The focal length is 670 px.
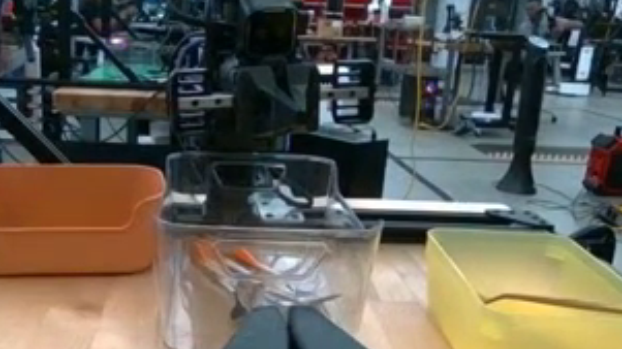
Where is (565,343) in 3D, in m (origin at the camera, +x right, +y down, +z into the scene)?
(0.163, 0.111, 0.453)

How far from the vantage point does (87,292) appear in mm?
574

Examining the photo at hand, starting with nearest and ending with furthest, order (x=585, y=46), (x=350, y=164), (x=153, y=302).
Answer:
1. (x=153, y=302)
2. (x=350, y=164)
3. (x=585, y=46)

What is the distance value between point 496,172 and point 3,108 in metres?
4.33

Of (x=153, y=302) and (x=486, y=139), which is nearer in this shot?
(x=153, y=302)

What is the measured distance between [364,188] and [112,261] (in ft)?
8.01

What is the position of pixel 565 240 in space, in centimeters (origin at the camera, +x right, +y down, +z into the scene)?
(22.2, 6.0, 62.7)

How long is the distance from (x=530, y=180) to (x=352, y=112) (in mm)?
4036

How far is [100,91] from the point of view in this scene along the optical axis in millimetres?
1969

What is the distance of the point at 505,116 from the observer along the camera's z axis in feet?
17.48

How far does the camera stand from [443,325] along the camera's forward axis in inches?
22.17

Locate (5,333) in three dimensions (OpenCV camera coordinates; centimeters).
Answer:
(-23.7, 12.3, 48.4)

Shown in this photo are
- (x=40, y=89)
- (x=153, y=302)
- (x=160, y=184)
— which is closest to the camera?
(x=153, y=302)

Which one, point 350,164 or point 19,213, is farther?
point 350,164

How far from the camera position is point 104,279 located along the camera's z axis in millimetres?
609

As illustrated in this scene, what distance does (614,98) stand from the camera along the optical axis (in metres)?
5.34

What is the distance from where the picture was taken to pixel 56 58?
2.16 m

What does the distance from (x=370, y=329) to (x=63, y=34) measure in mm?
1877

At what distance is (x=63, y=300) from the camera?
554mm

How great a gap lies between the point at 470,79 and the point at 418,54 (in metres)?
0.57

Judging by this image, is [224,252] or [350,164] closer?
[224,252]

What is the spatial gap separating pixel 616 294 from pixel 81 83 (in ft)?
5.97

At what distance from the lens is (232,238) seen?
1.571 ft
